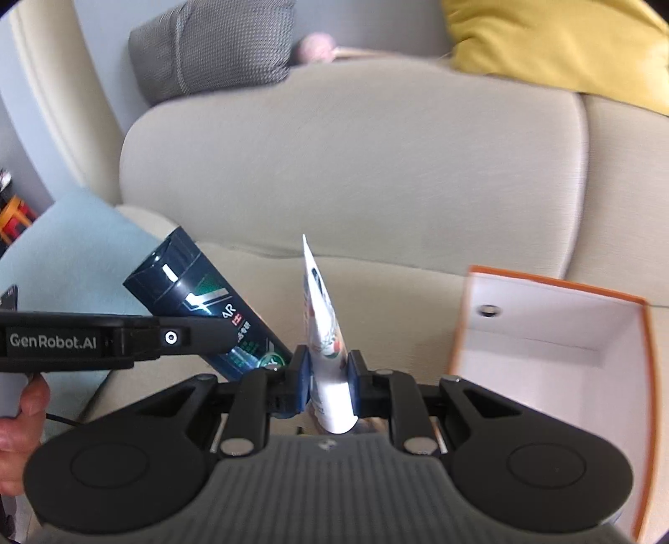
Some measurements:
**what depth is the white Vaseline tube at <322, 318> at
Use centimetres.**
11.9 centimetres.

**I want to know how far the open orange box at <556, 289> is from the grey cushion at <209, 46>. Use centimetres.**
62.0 centimetres.

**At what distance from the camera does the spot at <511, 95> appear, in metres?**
0.304 metres.

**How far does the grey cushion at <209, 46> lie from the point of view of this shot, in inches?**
15.6 inches.

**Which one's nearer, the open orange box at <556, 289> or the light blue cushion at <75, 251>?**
The open orange box.

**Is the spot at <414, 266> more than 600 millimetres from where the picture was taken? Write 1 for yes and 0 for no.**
0

